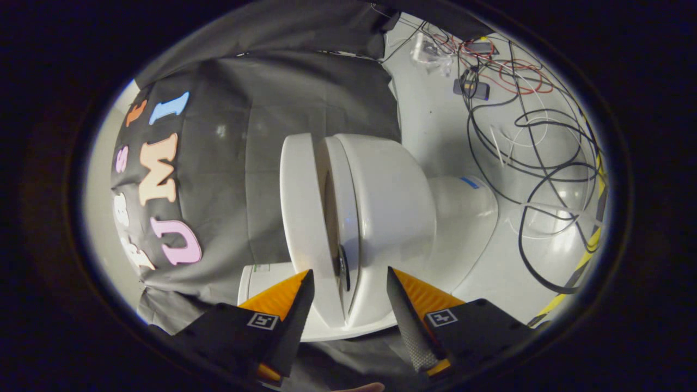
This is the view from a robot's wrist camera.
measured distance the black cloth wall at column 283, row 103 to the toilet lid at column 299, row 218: 75.9cm.
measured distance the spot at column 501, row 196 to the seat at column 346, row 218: 40.4cm.
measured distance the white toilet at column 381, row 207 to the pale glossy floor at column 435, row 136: 53.7cm.
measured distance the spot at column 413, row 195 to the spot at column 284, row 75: 90.1cm.
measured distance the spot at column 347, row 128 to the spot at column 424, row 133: 32.6cm.
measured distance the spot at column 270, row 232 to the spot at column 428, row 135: 77.8cm.
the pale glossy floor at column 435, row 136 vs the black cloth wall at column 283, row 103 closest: The pale glossy floor.
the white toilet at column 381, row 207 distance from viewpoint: 17.1cm.
